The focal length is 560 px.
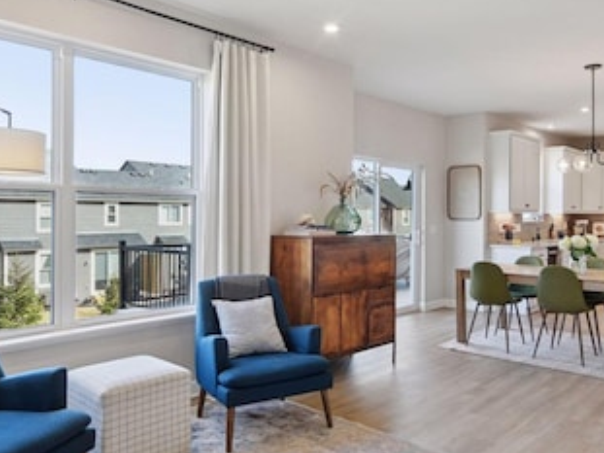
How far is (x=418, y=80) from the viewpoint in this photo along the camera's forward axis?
606 cm

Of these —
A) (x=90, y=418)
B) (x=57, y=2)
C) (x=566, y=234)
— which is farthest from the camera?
(x=566, y=234)

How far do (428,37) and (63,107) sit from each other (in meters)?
2.84

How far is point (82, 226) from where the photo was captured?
12.7 ft

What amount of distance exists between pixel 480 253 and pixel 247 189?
4.55 m

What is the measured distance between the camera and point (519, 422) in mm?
3566

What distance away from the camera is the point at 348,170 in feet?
17.8

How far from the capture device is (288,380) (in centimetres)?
342

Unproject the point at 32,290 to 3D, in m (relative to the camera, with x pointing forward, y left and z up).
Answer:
(3.66, 1.66, -0.39)

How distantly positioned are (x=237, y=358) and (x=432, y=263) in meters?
4.89

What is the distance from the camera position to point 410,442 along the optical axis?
10.9 feet

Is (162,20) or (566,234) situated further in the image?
(566,234)

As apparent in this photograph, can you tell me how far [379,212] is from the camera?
23.8 feet

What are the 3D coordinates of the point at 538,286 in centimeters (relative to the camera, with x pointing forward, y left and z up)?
(510, -223, -56)

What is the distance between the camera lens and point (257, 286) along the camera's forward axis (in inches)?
159

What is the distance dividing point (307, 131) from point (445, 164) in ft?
12.3

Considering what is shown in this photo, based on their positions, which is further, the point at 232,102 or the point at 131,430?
the point at 232,102

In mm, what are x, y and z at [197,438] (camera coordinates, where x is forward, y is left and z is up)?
(3474, 613, -1271)

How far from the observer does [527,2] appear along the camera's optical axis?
12.2 ft

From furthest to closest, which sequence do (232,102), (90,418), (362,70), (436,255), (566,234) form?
(566,234) > (436,255) > (362,70) > (232,102) > (90,418)

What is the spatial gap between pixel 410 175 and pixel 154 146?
4.38 m

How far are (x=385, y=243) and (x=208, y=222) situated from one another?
1.59 metres
